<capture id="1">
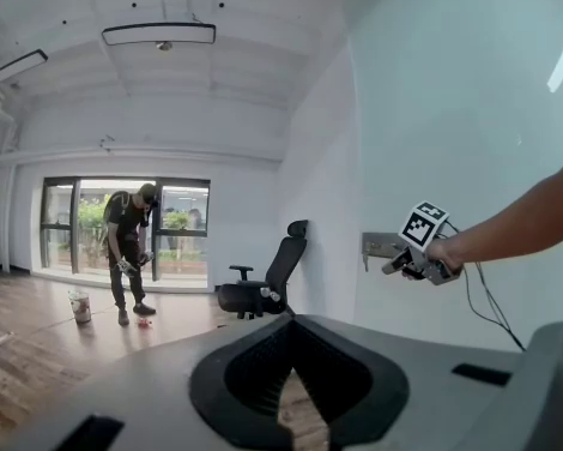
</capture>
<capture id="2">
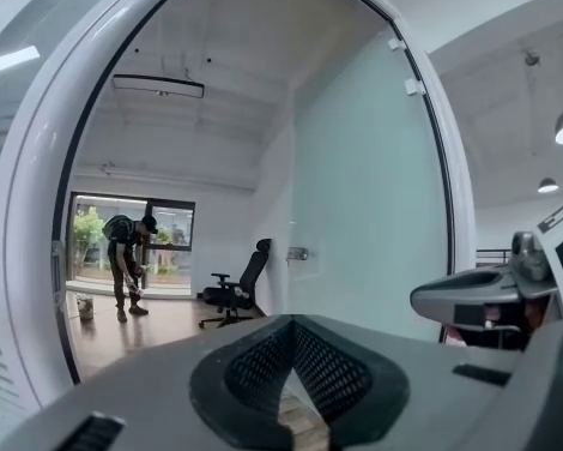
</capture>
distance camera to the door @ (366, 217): 79 centimetres.
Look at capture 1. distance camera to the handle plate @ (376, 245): 61 centimetres.
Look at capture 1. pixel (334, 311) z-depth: 128 centimetres.
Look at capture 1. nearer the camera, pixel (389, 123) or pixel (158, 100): Pixel (389, 123).
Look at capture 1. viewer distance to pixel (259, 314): 140 centimetres.
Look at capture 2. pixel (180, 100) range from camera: 256 centimetres.
